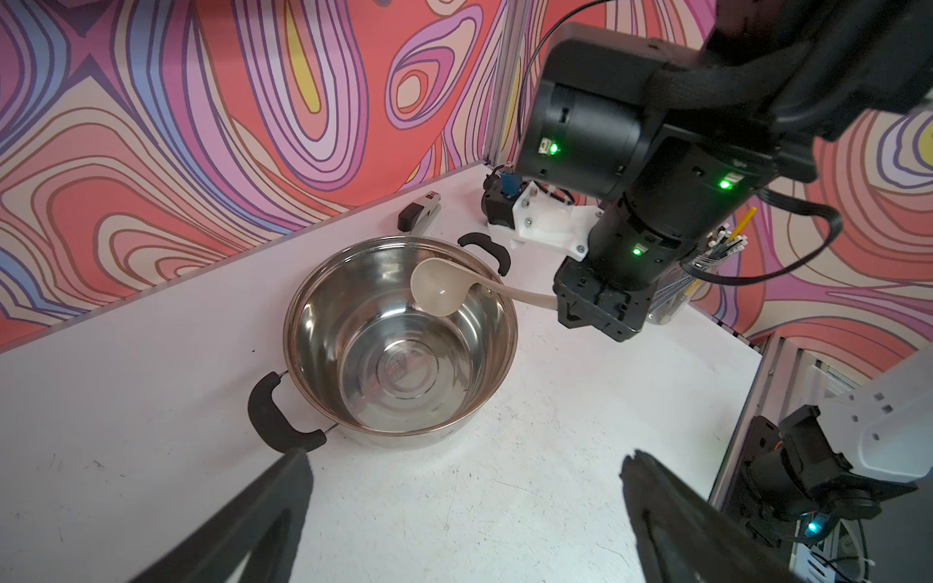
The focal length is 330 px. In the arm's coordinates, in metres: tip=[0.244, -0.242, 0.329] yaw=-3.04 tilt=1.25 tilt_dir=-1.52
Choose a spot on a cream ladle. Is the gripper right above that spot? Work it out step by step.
Cream ladle: at (436, 287)
Spot straight below the gripper: (425, 582)
Offset right in the image ≈ -0.014 m (measured in the arm's xy plane; from this camera angle, the point appears right of the landing spot)
Offset up in the image ≈ 0.297 m
Image right, in the arm's axes = (cos(yaw), sin(yaw)) = (cos(-3.04), sin(-3.04)) = (-0.995, -0.101)
Image up, in the arm's axes = (-sin(yaw), cos(yaw)) = (0.101, -0.995)
Move = offset right × image right + offset up × image up = -0.014 × (-0.995, -0.101) + 0.297 × (0.101, -0.995) = (0.044, -0.294) m
Goal = tip + move = (0.244, -0.242) + (0.044, -0.294) = (0.288, -0.536) m
Distance to move = √(0.044² + (-0.294)²) = 0.297 m
Lined up (within 0.02 m)? 0.297 ≥ 0.02, so no
